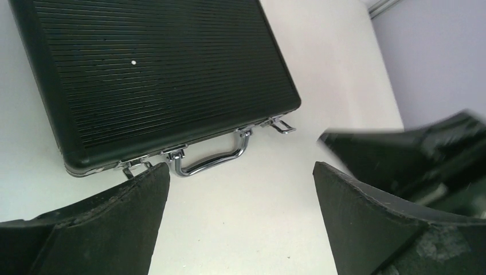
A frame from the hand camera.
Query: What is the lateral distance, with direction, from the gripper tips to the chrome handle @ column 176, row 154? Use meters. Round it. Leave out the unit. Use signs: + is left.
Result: +0.07
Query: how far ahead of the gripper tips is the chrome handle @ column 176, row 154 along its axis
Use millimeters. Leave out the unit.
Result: 80
